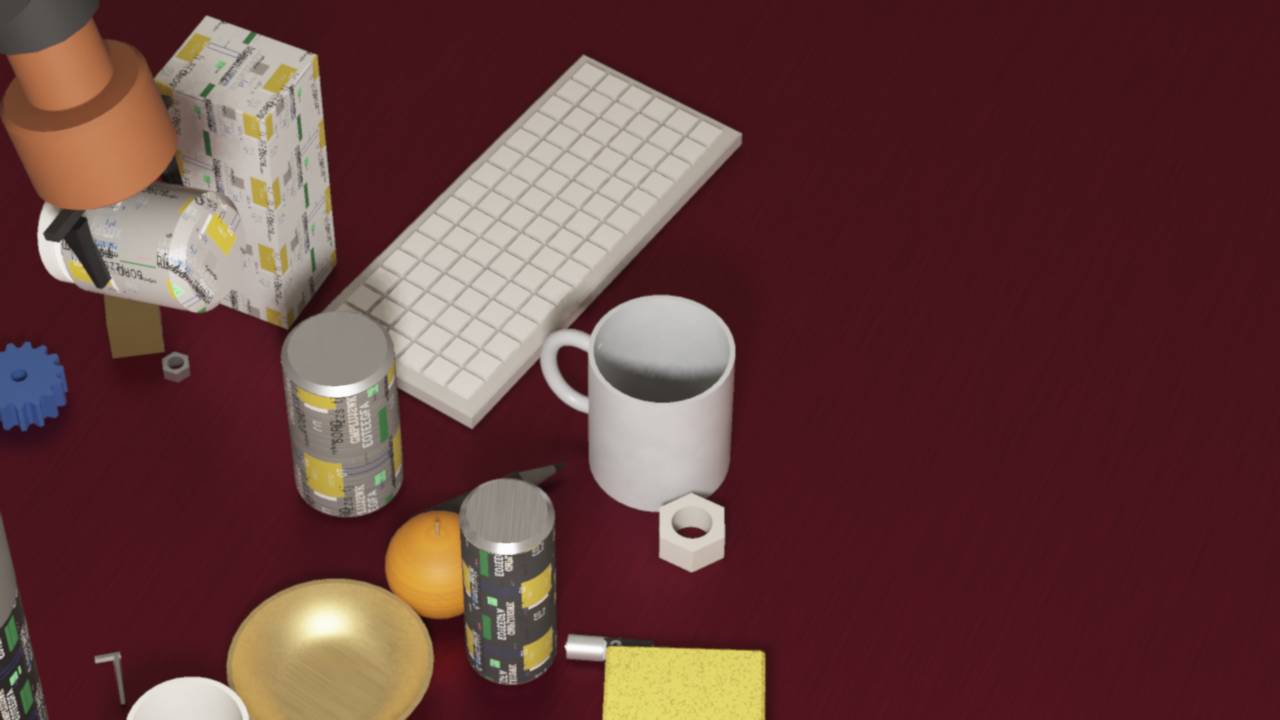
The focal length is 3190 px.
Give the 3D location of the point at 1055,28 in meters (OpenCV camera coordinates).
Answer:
(0.288, -0.230, 2.217)

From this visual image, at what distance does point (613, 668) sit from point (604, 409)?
162 mm

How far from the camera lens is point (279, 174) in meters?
1.934

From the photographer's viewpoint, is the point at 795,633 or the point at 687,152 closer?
the point at 795,633

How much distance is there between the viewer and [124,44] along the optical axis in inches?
64.73

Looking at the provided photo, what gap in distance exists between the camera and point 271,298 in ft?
6.610

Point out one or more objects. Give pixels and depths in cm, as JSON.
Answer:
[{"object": "hex key", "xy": [117, 674], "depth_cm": 185.4}, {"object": "mug", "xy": [654, 369], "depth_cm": 196.8}]

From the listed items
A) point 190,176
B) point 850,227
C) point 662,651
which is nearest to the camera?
point 662,651

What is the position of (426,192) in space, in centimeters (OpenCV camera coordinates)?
(-14.1, -11.1, 211.0)

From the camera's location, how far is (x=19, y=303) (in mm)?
2044

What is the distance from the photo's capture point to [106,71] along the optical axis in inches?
63.62

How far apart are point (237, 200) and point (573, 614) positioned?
0.330m

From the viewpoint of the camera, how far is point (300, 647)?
6.121 ft

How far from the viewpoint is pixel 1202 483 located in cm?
195.9

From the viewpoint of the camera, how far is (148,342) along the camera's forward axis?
2.009 meters

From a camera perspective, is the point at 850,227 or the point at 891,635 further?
the point at 850,227

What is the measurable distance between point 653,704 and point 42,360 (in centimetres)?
46.2

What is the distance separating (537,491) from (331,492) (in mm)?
185
